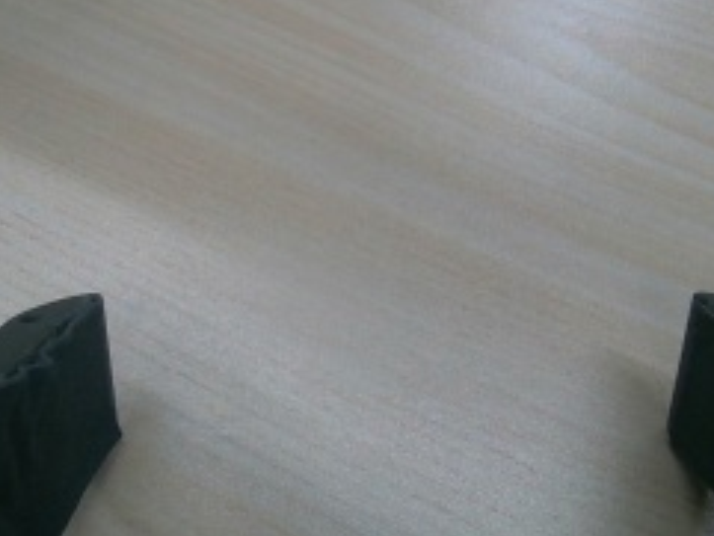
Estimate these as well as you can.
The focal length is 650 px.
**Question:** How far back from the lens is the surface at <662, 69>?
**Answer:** It's about 5.6 in away.

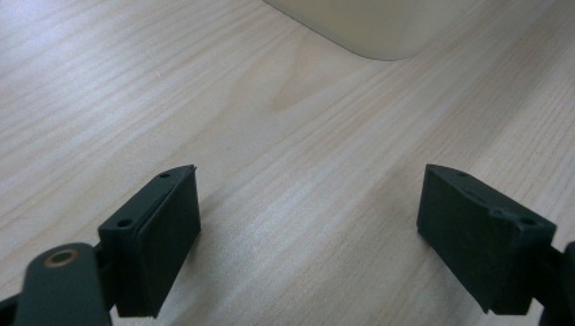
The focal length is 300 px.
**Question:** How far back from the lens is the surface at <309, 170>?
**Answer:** It's about 4.6 in away.

